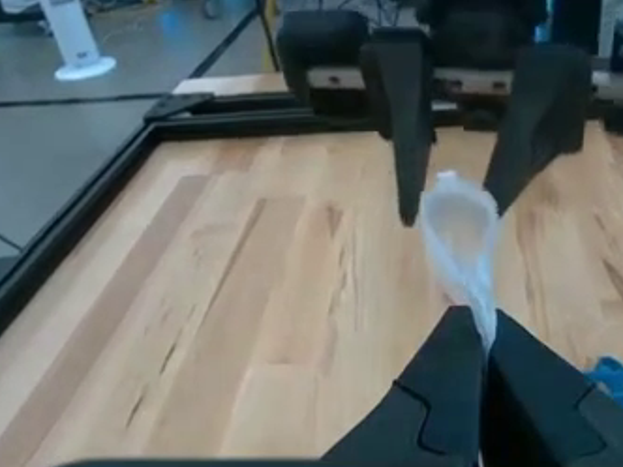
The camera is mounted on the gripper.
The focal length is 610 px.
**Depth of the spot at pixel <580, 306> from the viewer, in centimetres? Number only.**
37.1

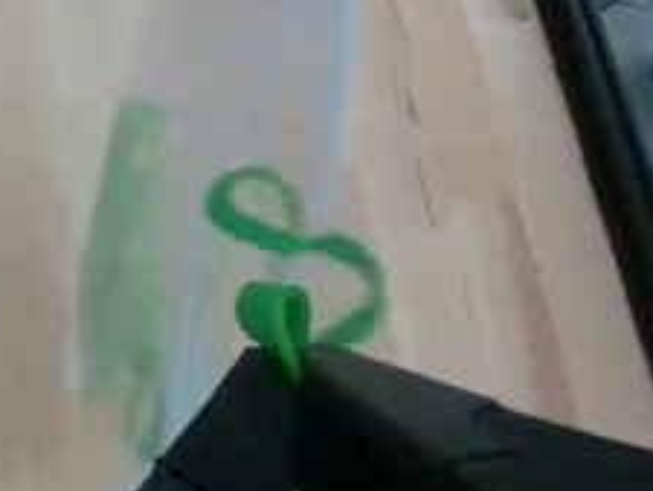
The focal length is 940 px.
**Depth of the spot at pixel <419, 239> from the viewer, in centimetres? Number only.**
40.6

